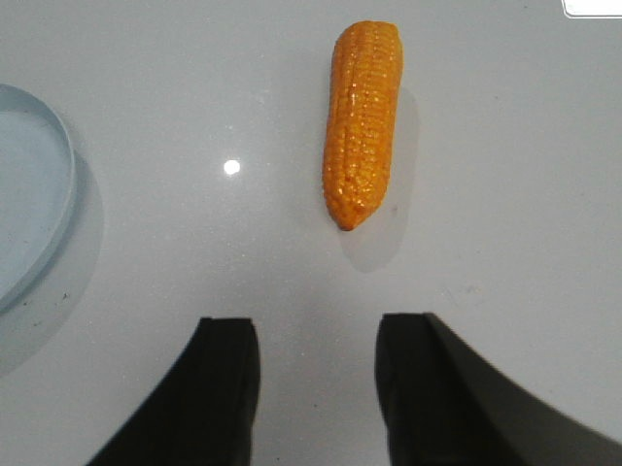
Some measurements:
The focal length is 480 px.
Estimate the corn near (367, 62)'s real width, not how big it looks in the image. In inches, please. 1.5 in.
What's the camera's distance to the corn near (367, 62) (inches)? 11.0 in.
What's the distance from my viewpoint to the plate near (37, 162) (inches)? 12.6 in.
